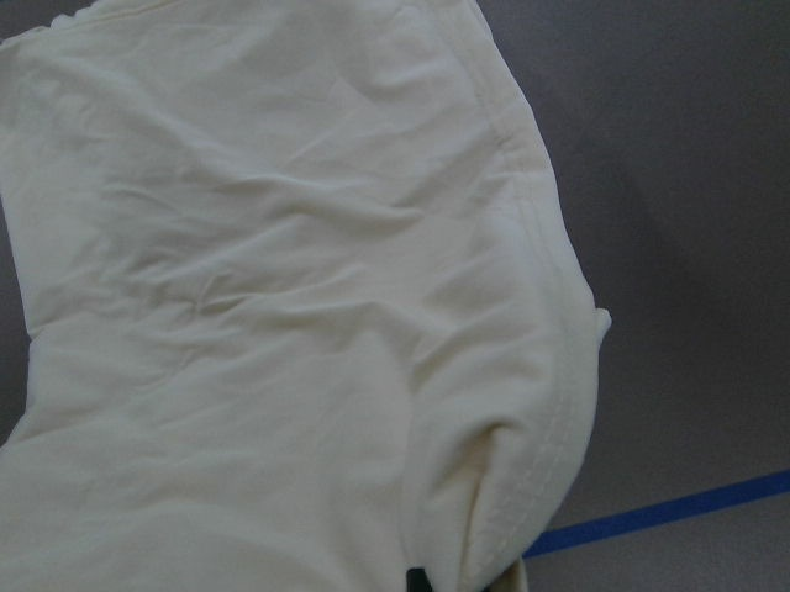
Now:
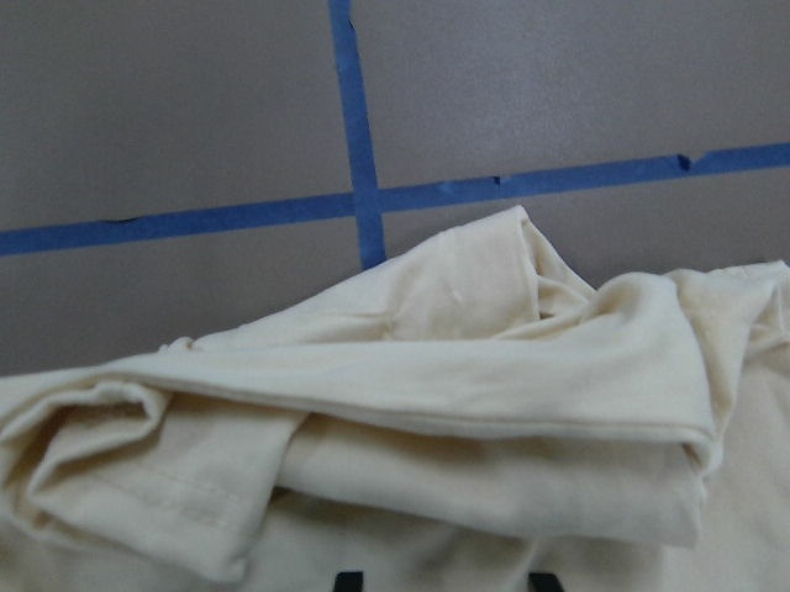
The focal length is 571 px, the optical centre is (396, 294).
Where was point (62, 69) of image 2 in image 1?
out of view
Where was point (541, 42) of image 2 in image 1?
out of view
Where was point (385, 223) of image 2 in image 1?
out of view
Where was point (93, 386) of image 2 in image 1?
out of view
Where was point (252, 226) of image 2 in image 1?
out of view
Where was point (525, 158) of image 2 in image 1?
out of view
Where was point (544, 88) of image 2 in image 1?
out of view
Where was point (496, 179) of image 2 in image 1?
out of view
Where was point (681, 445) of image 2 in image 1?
out of view
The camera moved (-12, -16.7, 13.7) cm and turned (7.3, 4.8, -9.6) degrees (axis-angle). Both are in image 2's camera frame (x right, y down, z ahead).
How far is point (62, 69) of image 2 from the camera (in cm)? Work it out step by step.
In image 1: out of view, so can't triangulate
Depth: about 23.6 cm
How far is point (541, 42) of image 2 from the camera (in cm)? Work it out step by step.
In image 1: out of view, so can't triangulate
Depth: about 24.0 cm
